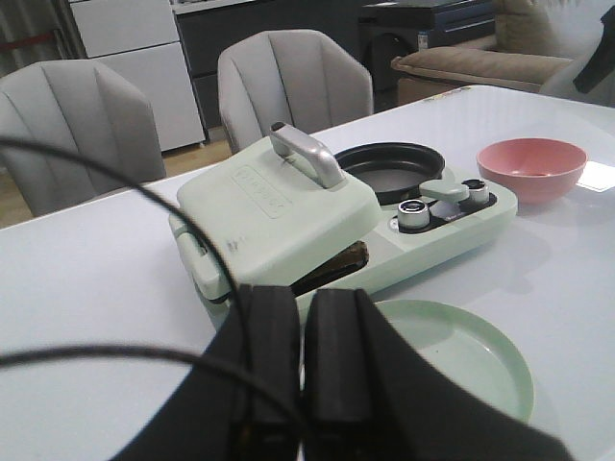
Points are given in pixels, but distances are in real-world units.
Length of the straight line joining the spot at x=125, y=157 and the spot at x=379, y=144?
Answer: Looks like 49.0 inches.
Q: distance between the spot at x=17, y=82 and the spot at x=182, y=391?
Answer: The distance is about 68.5 inches.
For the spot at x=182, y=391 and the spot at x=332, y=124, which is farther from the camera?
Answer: The spot at x=332, y=124, I'd say.
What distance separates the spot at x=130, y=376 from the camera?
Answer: I'd say 18.4 inches.
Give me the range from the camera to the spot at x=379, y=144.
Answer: Approximately 27.7 inches.
